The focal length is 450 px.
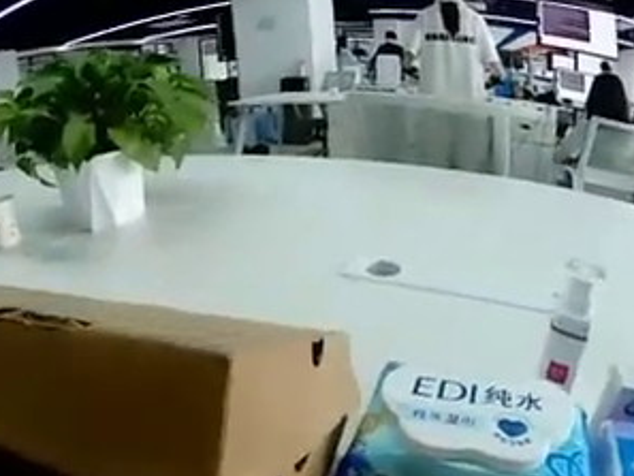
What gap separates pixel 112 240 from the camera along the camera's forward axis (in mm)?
633

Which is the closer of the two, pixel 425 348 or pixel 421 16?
pixel 425 348

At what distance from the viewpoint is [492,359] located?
14.11 inches

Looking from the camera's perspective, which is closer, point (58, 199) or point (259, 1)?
point (58, 199)

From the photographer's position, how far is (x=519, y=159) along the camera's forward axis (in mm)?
2768

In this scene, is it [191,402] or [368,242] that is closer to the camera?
[191,402]

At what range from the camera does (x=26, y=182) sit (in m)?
1.177

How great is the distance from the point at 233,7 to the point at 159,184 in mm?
5217

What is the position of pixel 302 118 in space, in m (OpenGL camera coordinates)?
(-0.119, 1.214, -4.474)

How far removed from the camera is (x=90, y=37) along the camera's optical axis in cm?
551.3

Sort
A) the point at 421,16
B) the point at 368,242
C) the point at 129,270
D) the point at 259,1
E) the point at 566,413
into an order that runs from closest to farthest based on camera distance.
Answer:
the point at 566,413 < the point at 129,270 < the point at 368,242 < the point at 421,16 < the point at 259,1

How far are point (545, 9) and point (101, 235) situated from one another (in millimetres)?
3342

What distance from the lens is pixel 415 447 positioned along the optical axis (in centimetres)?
19.4

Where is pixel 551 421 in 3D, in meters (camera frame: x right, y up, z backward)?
(0.126, -0.087, -0.197)

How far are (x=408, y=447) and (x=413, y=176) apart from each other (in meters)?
0.820

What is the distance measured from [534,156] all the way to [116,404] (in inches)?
121.58

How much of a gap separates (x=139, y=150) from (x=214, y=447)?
60.7 centimetres

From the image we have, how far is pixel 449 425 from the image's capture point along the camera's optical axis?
0.202 metres

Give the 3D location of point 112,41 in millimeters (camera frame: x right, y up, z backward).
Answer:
(-2812, 3011, -5691)

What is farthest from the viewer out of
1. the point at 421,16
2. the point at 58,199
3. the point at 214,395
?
the point at 421,16

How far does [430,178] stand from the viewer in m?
0.955

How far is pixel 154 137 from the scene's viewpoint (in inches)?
25.98

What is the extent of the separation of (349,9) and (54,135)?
6.571 m
